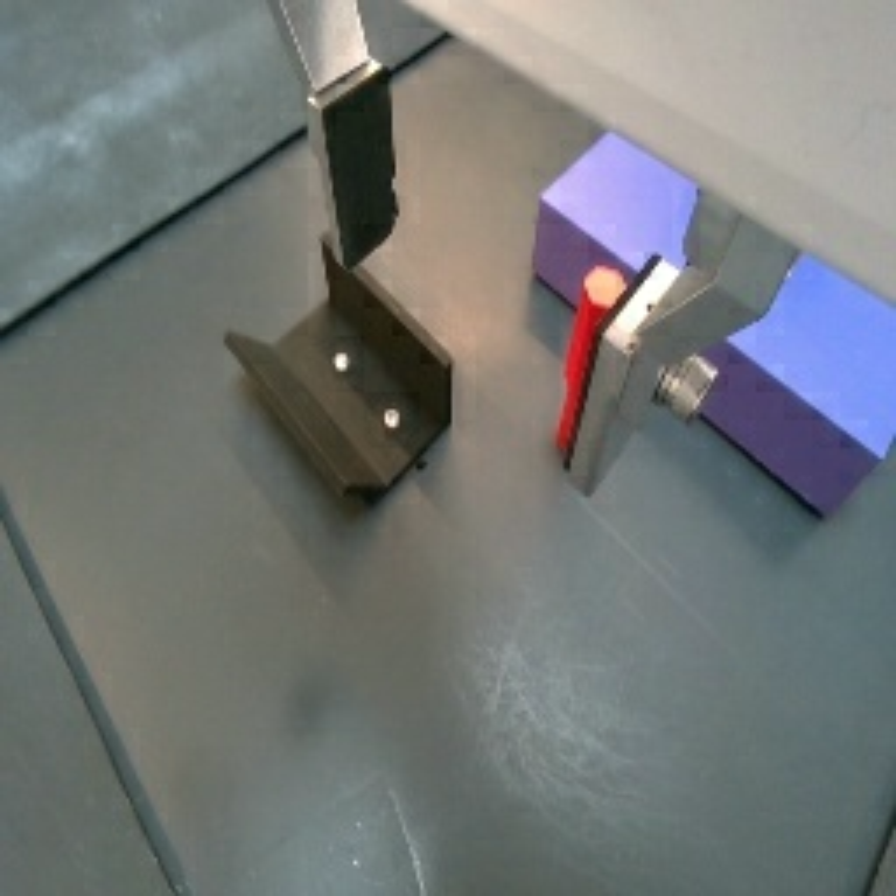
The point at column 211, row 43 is 5.6 centimetres above the table.
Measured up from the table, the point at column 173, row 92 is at 4.6 centimetres.
